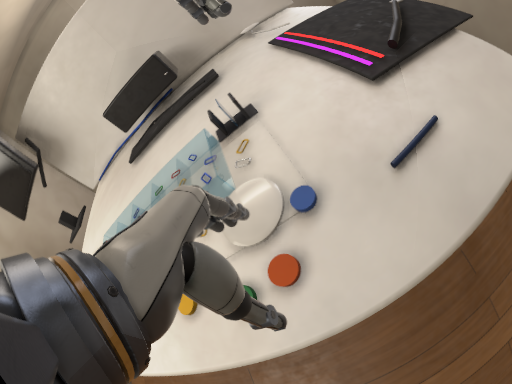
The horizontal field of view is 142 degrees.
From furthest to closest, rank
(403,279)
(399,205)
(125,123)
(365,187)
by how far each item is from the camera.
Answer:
1. (125,123)
2. (365,187)
3. (399,205)
4. (403,279)

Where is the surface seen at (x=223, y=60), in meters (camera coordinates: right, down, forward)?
(-0.164, -0.662, 0.887)

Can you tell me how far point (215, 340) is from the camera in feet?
0.84

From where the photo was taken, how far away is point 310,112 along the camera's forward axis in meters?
0.37

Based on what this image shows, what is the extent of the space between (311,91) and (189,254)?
1.392 feet

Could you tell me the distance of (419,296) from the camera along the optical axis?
0.60 meters

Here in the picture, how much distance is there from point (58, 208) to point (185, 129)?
7.499ft

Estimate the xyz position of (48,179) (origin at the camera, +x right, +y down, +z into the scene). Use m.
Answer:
(-2.542, -0.153, 1.612)

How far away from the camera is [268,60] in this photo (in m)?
0.60

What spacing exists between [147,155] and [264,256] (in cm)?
74.3

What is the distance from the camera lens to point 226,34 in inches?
38.12

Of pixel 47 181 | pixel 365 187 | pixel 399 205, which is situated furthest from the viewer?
pixel 47 181

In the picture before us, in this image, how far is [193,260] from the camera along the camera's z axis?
91 millimetres

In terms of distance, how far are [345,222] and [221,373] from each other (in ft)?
4.07

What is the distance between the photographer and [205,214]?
4.86 inches

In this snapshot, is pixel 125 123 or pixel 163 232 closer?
pixel 163 232

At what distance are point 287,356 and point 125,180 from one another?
115.3 cm

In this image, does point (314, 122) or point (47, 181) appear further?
point (47, 181)

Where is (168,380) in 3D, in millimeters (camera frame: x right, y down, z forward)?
(-656, 1414, 987)

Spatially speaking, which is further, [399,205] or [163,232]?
[399,205]

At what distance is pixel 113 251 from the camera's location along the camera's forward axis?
6.5 cm

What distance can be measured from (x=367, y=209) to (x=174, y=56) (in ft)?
4.13

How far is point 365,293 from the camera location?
0.19 m
